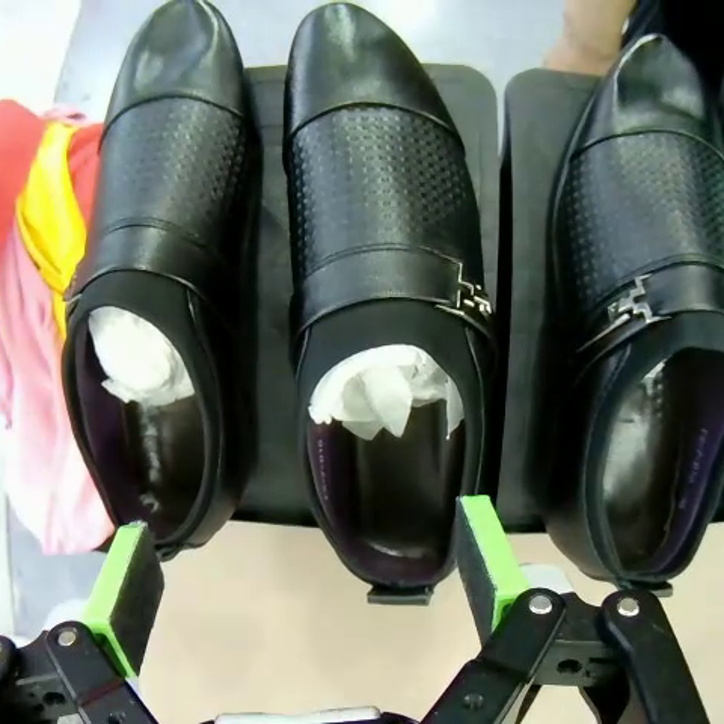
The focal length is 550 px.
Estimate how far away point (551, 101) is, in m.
0.235
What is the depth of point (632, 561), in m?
0.209
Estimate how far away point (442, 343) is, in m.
0.179
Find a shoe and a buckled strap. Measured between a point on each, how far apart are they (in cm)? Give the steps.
Shoe: at (652, 302), depth ≈ 18.0 cm
Buckled strap: at (401, 272), depth ≈ 18.3 cm
Offset in the image plane ≈ 10.2 cm
Depth offset = 18.3 − 18.0 = 0.3 cm
Straight-line distance = √(offset in the image plane² + depth offset²) = √(10.2² + 0.3²) = 10.2 cm
